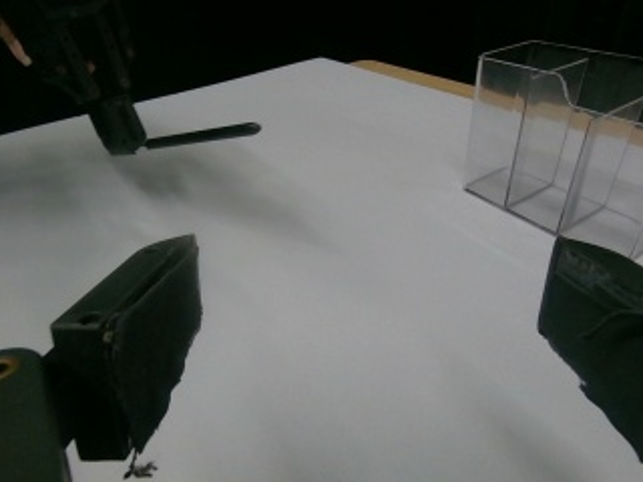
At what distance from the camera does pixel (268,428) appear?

0.193 meters.

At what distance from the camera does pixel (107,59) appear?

0.301 meters.

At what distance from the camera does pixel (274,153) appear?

0.421 meters.

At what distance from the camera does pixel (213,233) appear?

0.319 meters.

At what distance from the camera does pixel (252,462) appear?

0.181 meters.

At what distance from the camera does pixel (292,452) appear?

0.183 meters.

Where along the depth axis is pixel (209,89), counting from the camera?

0.604 meters.

